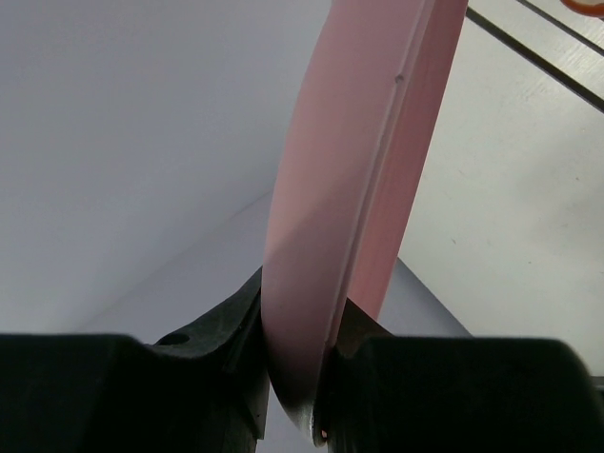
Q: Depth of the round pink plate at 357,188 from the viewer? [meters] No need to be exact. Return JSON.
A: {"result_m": 0.07}
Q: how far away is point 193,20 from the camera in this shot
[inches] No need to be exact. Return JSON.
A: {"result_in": 17}
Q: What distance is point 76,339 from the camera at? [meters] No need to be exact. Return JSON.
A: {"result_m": 0.03}
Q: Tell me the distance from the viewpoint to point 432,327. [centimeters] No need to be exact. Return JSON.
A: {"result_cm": 89}
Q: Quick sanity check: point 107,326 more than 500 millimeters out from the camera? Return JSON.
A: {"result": true}
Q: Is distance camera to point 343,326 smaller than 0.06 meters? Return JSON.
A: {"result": false}
